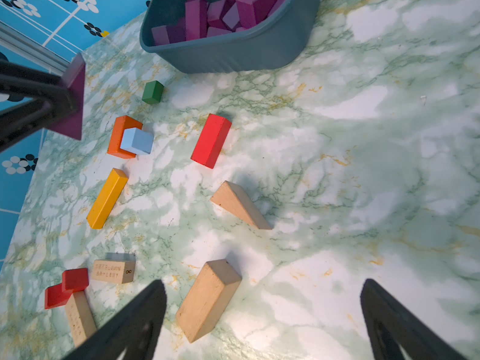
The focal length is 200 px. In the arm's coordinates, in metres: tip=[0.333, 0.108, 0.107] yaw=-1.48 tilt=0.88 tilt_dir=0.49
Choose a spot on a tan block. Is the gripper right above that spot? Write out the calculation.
Tan block: pixel (208, 299)
Going straight down, the gripper lands at: (304, 272)
Offset right in the picture ≈ -0.079 m
Offset up in the picture ≈ -0.023 m
Picture right, in the arm's axes = (cos(yaw), sin(yaw)) = (cos(-1.48), sin(-1.48)) = (0.091, -0.996)
Picture up, in the arm's axes = (-sin(yaw), cos(yaw)) = (0.996, 0.091)
Move = offset right × picture right + offset up × picture up = -0.079 × (0.091, -0.996) + (-0.023) × (0.996, 0.091) = (-0.030, 0.077) m
New position = tip + move = (0.333, 0.108) + (-0.030, 0.077) = (0.303, 0.185) m
Length of the move = √((-0.030)² + 0.077²) = 0.083 m
Lined up (within 0.02 m)? 0.083 ≥ 0.02, so no
